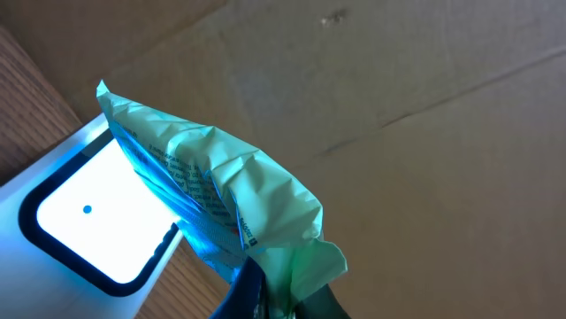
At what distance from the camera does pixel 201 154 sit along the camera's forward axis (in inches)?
3.60

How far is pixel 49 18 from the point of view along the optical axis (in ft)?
0.762

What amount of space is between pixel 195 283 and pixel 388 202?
8.40 inches

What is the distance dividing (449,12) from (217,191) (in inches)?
9.09

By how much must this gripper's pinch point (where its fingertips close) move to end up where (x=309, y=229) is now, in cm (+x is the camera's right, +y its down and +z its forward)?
(0.9, -1.5, -1.2)

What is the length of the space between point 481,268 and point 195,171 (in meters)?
0.360

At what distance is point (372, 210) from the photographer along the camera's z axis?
0.294 metres

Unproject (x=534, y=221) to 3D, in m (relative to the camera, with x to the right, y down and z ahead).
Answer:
(0.258, 0.064, 0.289)

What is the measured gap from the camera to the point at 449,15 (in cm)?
21.8

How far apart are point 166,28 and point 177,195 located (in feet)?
0.589

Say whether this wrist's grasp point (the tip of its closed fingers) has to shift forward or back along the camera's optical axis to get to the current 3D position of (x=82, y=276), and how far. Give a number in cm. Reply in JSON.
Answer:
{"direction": "forward", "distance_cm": 4.1}

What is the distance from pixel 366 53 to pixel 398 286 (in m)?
0.267

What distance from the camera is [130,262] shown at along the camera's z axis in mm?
154

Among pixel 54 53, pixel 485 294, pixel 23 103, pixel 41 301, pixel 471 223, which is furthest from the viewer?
pixel 485 294

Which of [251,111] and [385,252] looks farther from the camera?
[385,252]

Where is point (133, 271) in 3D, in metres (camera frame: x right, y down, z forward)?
(-0.080, 0.061, 0.154)

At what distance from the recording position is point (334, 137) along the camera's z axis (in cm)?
26.3

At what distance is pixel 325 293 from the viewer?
6.4 cm

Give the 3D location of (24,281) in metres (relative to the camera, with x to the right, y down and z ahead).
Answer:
(-0.110, 0.053, 0.122)

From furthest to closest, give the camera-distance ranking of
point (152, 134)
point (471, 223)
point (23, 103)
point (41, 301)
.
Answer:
point (471, 223) → point (23, 103) → point (41, 301) → point (152, 134)

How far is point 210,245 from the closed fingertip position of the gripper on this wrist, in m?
0.033

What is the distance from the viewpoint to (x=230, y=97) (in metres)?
0.253

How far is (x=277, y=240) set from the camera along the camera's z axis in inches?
3.19

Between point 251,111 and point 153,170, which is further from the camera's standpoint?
point 251,111

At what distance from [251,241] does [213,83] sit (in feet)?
0.641

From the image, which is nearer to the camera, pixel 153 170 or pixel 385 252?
pixel 153 170

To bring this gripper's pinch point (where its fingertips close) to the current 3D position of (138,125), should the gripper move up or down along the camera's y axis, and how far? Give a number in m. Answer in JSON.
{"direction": "up", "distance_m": 0.046}
